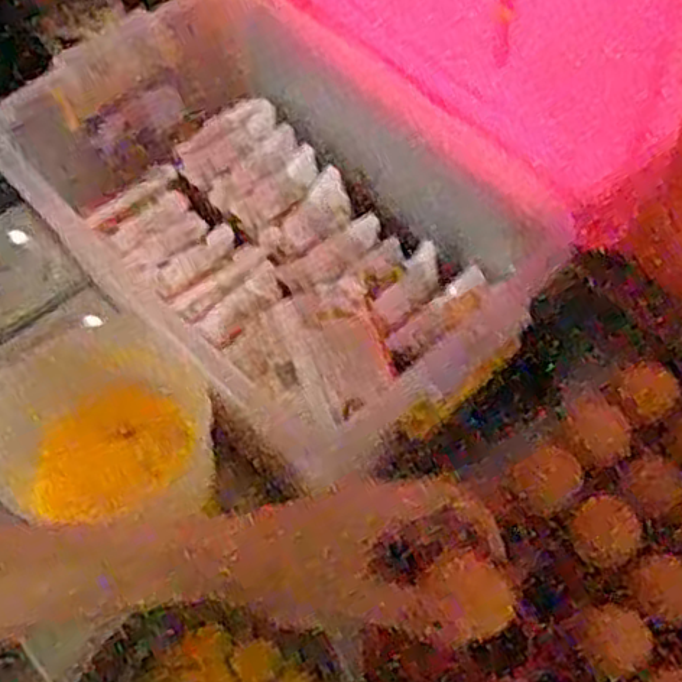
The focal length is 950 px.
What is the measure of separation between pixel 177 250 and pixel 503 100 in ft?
1.063

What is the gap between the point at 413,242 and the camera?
0.908 meters

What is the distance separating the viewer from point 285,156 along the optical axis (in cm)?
94.0

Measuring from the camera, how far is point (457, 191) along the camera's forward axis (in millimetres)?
891

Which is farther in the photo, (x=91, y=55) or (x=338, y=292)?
(x=91, y=55)

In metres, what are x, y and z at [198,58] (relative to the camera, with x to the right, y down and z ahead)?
(-0.140, -0.279, 0.952)

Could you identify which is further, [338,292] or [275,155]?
[275,155]

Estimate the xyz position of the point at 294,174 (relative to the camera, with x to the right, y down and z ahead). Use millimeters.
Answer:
(-45, -162, 930)

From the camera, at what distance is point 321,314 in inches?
30.57

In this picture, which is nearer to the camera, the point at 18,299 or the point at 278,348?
the point at 278,348

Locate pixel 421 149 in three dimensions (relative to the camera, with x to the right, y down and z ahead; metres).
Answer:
(0.076, -0.181, 0.899)

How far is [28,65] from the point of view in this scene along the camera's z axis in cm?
84.8

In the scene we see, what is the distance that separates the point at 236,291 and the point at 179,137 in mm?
211

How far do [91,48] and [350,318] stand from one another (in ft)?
1.160

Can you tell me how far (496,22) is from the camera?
80.9 centimetres

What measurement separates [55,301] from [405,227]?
13.06 inches

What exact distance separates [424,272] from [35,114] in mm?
375

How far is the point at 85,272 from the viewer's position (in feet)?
2.843

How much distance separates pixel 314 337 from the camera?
778 mm

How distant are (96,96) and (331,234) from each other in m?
0.253

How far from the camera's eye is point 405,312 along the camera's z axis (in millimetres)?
837
